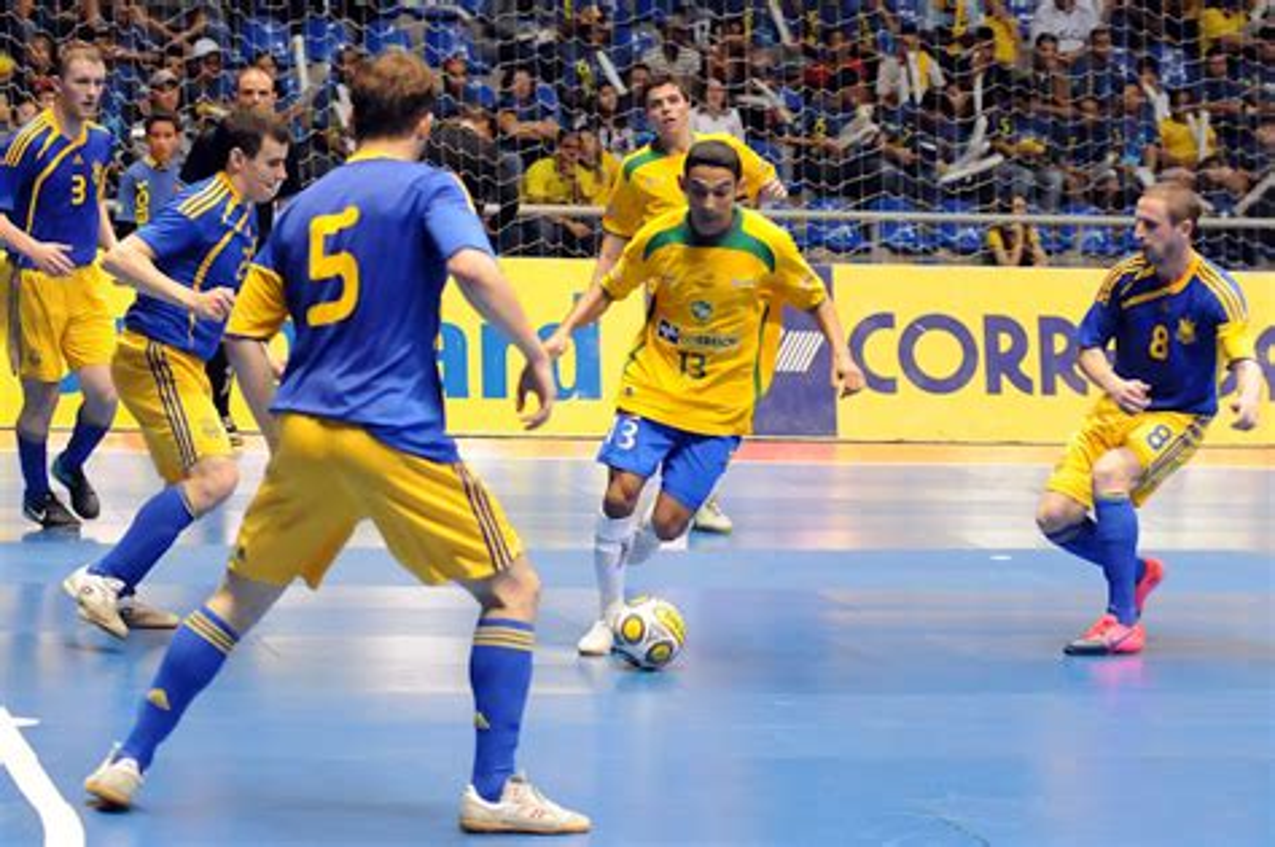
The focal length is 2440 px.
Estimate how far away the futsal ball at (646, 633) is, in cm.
985.2
